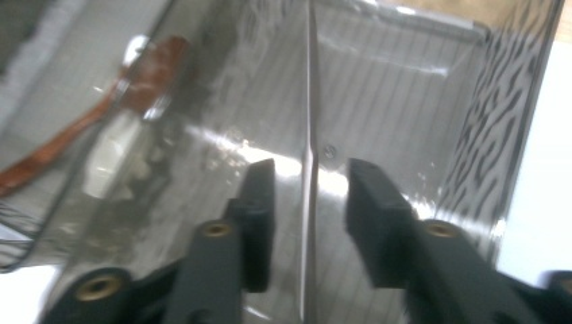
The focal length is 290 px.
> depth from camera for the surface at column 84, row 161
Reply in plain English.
Estimated at 5.3 inches.
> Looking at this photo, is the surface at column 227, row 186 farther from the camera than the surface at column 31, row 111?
No.
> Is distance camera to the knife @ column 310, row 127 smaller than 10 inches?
Yes.
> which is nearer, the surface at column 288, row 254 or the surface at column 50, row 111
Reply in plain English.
The surface at column 288, row 254 is in front.
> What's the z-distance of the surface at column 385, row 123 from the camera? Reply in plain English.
Estimated at 8.0 inches.
